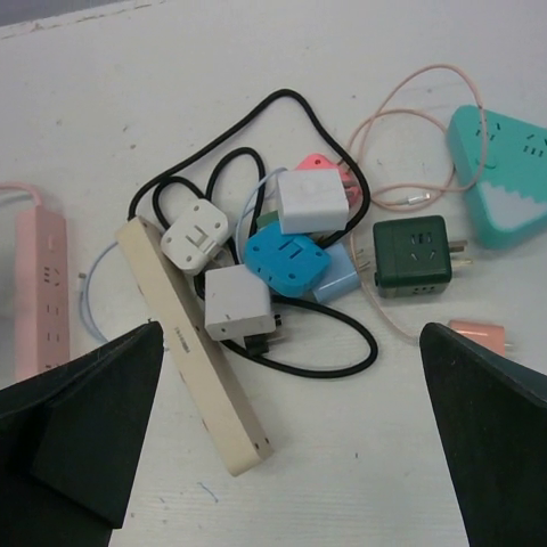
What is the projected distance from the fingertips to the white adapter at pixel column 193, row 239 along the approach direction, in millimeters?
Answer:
~210mm
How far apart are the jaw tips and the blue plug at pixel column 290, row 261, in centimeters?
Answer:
~22.4cm
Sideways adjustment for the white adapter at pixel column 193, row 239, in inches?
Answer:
left by 3.6in
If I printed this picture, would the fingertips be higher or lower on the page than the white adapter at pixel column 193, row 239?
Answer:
lower
